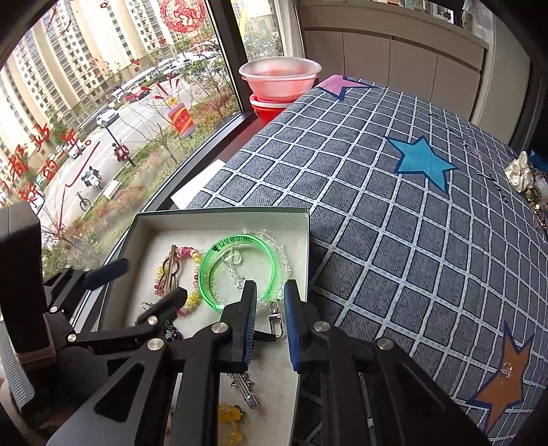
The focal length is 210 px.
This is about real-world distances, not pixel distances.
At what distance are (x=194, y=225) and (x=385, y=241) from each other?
0.203 metres

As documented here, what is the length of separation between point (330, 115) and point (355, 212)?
217 millimetres

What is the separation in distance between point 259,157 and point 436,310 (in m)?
0.284

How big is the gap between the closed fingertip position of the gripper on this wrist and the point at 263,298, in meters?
0.049

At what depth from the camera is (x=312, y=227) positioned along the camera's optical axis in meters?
0.212

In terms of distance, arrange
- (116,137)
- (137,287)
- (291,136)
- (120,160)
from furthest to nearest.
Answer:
(120,160) > (116,137) > (291,136) > (137,287)

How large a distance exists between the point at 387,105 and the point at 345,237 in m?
0.337

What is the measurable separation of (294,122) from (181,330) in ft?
1.109

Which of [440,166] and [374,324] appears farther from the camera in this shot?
[440,166]

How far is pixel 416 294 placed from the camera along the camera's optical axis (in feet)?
0.508

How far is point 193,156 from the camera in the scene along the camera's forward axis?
0.950 meters

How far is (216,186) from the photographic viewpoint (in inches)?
10.47

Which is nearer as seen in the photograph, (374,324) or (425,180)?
(374,324)

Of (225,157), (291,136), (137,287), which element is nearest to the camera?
(137,287)

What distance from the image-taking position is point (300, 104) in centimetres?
34.4

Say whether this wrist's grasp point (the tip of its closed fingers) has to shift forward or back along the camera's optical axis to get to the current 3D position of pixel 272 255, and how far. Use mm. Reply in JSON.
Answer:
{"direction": "forward", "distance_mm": 57}

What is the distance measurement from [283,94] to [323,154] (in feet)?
2.444

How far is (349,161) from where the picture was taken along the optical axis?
0.820 feet

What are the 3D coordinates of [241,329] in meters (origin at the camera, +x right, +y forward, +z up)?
(-0.011, 0.078, -0.038)

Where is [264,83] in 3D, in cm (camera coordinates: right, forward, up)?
(-1.5, 75.4, 66.1)

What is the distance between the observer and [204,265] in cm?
19.4

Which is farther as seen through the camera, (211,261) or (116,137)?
(116,137)

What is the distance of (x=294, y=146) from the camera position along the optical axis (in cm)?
28.3

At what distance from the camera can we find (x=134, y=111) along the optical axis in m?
0.597

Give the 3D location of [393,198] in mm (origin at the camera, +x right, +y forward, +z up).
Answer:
(144, 211, 41)

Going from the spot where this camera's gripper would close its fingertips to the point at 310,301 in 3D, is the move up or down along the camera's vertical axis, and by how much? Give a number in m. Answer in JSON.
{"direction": "down", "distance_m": 0.022}

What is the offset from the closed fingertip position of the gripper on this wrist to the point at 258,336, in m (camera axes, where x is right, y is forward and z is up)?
(-0.009, 0.025, -0.045)
